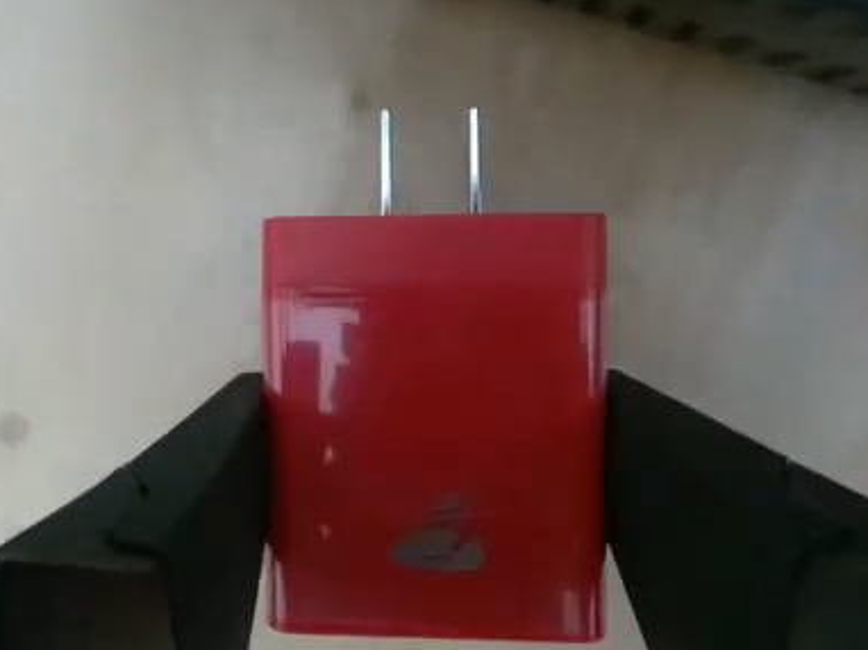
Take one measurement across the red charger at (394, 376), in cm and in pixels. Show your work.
True size: about 4.2 cm
Edge pixels: (266, 376), (603, 376)
Size in pixels = 603 - 266 = 337 px
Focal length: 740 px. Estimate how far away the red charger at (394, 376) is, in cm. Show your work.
Depth = focal length * true size / size in pixels = 740 * 4.2 / 337 = 9.2 cm
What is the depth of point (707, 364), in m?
0.120
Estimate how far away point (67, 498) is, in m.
0.132
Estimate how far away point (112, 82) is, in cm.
13.4
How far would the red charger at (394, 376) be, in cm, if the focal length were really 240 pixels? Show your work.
Depth = focal length * true size / size in pixels = 240 * 4.2 / 337 = 3.0 cm
